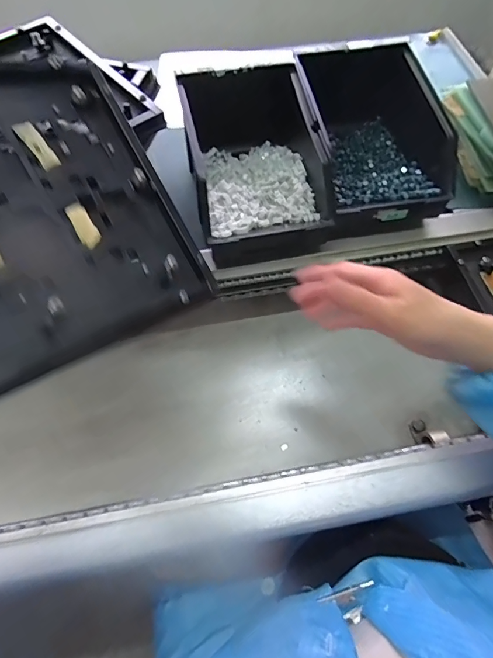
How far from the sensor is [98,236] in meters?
0.319

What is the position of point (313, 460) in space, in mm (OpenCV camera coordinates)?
(84, 163, 501)

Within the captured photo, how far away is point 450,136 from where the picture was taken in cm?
46.2

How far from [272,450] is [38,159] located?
1.310ft

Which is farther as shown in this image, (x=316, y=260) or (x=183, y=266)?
(x=316, y=260)

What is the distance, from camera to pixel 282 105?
0.565 meters

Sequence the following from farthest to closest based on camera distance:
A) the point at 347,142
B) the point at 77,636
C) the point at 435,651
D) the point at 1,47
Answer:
the point at 77,636 > the point at 347,142 > the point at 1,47 > the point at 435,651

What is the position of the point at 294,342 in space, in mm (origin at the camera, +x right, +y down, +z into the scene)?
(69, 20, 578)

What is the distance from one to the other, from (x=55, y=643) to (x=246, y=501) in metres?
0.860

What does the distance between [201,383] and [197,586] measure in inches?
10.03

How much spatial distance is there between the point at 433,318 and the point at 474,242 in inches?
10.45

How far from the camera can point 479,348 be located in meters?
0.309

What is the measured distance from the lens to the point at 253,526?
359 millimetres

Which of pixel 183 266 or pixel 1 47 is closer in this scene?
pixel 183 266

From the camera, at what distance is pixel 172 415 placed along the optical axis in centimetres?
52.9

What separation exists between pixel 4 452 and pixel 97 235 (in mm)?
289

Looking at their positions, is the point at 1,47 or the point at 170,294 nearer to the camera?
the point at 170,294

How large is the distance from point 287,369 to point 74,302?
33.3cm

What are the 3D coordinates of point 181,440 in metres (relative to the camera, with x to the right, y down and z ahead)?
(-0.084, 0.144, 0.521)

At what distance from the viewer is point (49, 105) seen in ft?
1.075

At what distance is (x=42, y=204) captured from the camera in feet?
0.998

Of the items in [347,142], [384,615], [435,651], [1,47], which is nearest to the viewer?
[435,651]

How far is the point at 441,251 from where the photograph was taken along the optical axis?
1.713 feet
